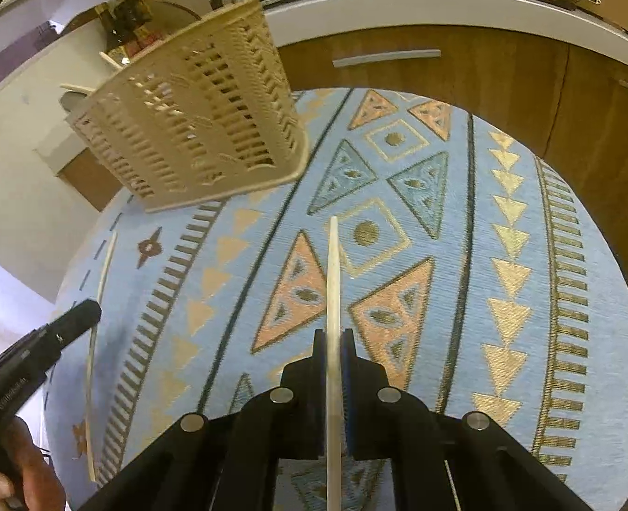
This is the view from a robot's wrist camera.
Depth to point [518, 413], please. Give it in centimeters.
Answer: 10.1 cm from the camera.
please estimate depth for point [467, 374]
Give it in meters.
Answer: Its depth is about 0.122 m.
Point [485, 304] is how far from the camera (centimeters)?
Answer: The depth is 13.7 cm.
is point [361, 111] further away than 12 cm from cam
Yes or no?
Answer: yes
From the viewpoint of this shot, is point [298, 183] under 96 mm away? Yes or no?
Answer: no
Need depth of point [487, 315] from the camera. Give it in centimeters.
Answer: Around 13.4 cm.
